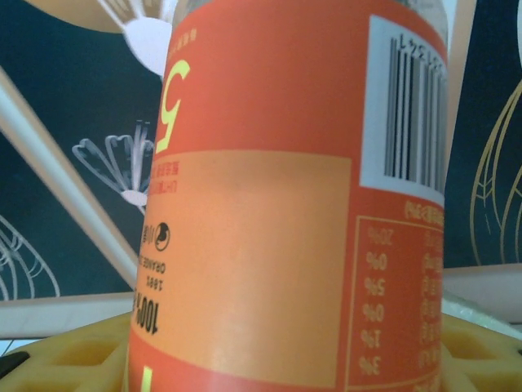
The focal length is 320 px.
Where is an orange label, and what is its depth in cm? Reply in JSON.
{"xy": [290, 256], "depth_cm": 5.3}
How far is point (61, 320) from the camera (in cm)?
53.2
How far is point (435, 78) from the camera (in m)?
0.07
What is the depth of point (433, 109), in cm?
6.6
